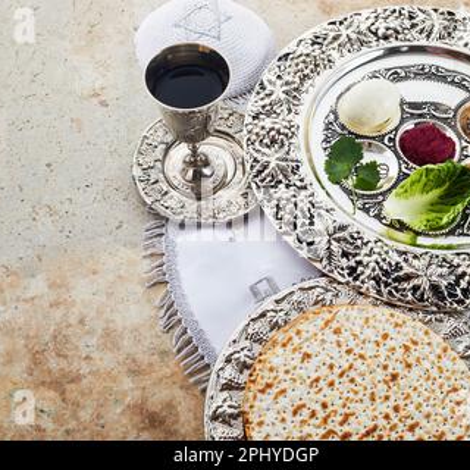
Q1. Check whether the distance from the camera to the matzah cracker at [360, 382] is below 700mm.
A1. no

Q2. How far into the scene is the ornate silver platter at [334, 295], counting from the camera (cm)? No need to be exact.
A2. roughly 107cm

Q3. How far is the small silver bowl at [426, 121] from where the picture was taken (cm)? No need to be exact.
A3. roughly 116cm

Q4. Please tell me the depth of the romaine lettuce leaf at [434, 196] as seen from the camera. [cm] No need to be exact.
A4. roughly 108cm

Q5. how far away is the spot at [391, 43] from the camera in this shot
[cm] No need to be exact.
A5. roughly 119cm

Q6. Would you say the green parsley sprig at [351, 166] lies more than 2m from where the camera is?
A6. no

